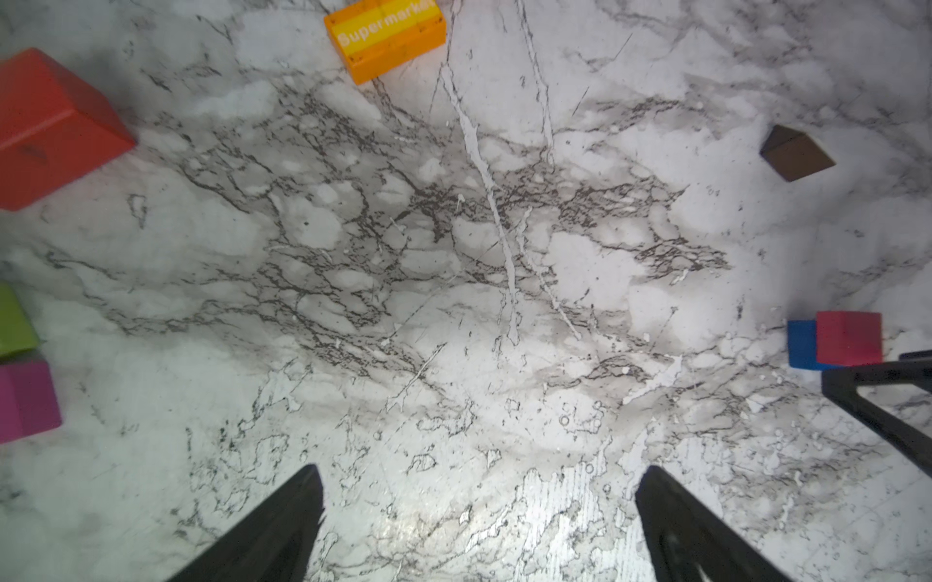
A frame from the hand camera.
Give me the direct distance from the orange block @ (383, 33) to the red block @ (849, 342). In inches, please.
Roughly 12.1in.
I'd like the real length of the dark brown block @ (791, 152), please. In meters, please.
It's about 0.036m long.
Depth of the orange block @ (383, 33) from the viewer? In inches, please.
I'd estimate 6.7in.
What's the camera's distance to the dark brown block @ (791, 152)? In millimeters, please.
Roughly 209mm.
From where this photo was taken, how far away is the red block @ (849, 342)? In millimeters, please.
189mm.
